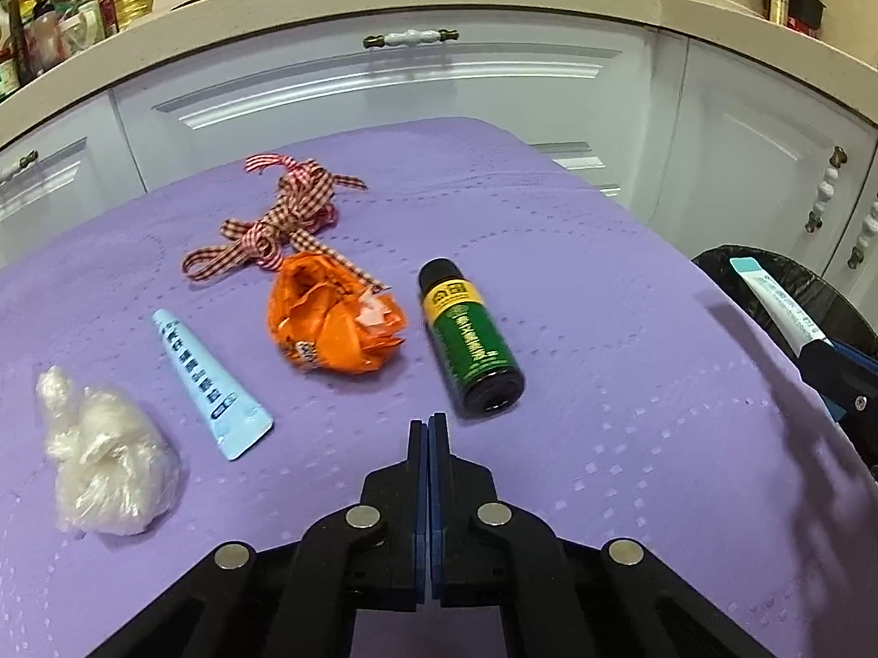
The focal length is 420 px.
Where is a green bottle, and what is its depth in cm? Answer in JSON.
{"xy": [472, 341], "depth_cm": 14.4}
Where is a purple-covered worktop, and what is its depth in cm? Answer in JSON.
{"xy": [660, 348], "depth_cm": 16.3}
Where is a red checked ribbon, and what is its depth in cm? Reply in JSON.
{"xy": [277, 218], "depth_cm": 21.6}
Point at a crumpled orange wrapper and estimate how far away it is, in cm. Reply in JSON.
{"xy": [332, 324], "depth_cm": 14.8}
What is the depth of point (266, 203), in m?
0.270
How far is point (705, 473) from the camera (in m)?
0.123
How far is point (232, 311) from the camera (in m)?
0.195
